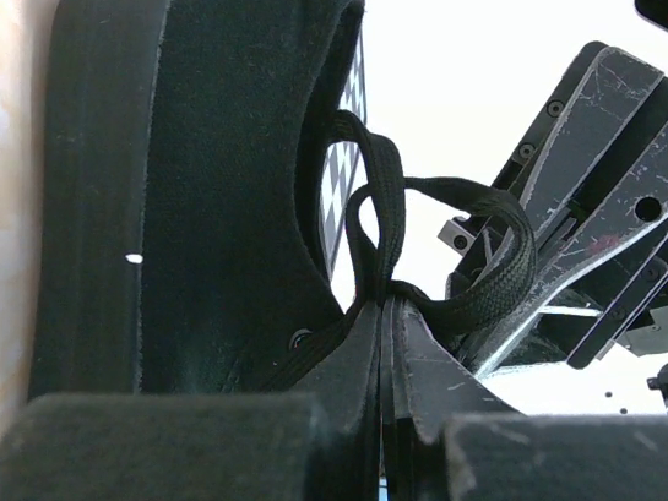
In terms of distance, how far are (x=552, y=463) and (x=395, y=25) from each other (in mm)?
698

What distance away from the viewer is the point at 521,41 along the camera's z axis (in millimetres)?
640

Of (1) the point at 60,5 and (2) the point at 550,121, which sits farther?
(2) the point at 550,121

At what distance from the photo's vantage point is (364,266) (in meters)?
0.14

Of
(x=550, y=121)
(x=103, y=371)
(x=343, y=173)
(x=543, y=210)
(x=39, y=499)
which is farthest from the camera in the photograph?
(x=343, y=173)

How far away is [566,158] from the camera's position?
0.16m

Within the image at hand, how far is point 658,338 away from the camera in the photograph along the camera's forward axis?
27.6cm

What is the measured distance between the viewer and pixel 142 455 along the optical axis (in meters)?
0.03

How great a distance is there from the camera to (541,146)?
0.600 ft

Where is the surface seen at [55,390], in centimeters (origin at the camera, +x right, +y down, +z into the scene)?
(-6.5, 3.3, 13.2)

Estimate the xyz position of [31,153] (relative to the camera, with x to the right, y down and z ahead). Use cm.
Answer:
(-7.3, -2.4, 13.6)

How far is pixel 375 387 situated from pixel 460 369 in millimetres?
18

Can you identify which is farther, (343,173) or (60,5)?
(343,173)

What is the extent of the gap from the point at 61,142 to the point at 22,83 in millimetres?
16

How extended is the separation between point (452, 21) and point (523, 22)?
8.8cm

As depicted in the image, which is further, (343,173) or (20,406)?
(343,173)

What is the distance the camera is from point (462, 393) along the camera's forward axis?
0.08m

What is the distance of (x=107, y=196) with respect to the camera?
130 millimetres

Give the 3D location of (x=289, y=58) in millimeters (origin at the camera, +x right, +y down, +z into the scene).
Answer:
(-12, -54, 148)

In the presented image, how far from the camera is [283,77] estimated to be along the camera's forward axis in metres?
0.15

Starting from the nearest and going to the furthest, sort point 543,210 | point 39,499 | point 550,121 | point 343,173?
1. point 39,499
2. point 543,210
3. point 550,121
4. point 343,173

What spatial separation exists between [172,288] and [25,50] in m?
0.07

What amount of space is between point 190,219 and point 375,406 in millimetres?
85
